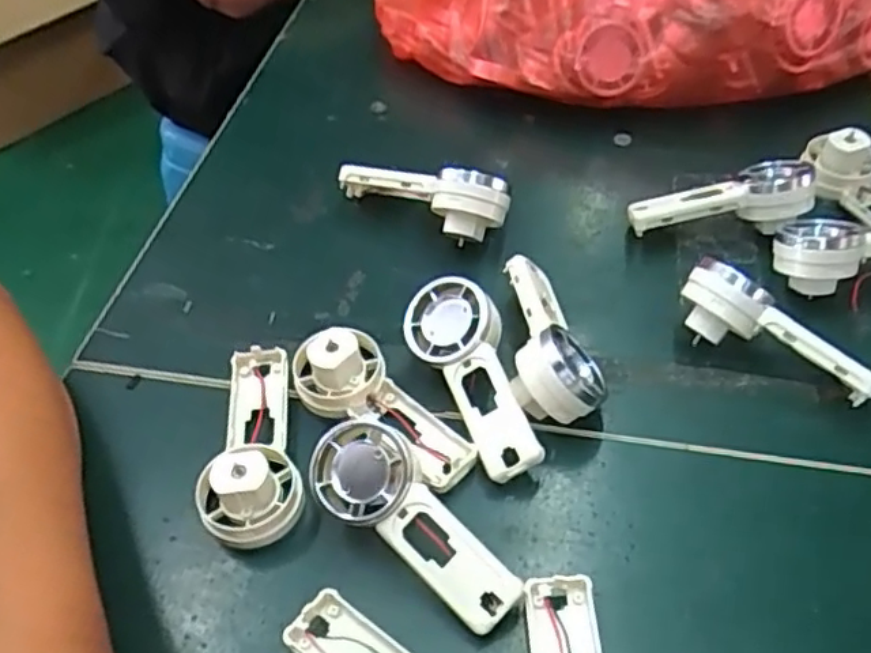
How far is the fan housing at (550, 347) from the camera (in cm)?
34.3
